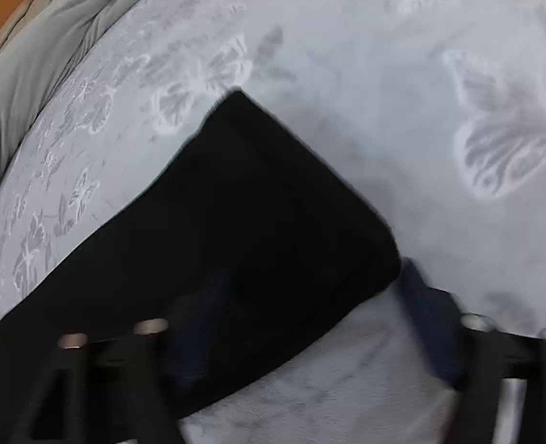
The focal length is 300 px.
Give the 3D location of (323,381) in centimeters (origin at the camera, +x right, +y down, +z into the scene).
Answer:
(1.9, 6.7, 11.0)

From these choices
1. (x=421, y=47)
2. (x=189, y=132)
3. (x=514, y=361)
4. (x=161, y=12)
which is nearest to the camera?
(x=514, y=361)

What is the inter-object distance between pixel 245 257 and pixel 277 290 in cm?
2.3

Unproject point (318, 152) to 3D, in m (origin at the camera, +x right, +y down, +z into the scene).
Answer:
(0.023, -0.036, 0.147)

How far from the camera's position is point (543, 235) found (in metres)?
0.082

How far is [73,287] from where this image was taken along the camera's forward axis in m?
0.199

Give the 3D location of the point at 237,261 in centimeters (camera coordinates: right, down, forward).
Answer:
(-1.7, 1.9, 13.9)

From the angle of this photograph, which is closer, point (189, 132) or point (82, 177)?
point (189, 132)

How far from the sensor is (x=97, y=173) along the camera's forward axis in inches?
10.28

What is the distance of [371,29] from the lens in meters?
0.163

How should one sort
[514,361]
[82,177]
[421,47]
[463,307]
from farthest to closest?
[82,177] > [421,47] > [463,307] > [514,361]

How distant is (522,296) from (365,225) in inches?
2.82

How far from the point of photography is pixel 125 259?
181mm

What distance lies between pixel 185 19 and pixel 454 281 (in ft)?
1.413

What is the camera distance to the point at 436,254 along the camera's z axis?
0.104 meters

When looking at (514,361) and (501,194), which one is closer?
(514,361)

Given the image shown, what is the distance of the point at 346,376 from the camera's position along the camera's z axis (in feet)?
0.349

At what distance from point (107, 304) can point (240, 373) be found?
0.111m

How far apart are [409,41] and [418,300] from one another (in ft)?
0.503

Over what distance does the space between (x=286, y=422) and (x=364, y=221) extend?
0.095 metres

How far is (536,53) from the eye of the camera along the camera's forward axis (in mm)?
99

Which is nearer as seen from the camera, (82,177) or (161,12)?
(82,177)

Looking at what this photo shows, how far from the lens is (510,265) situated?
0.087 metres
